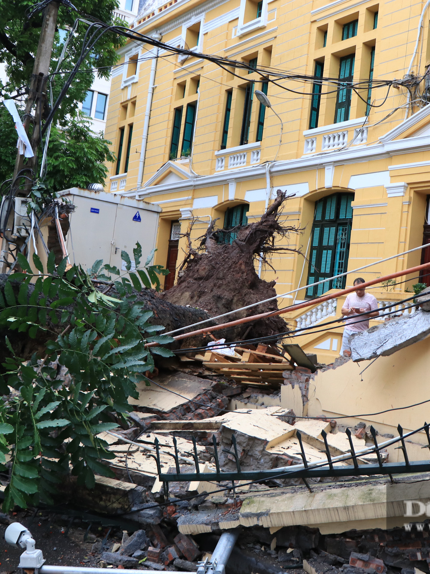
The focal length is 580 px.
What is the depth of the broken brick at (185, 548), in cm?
405.5
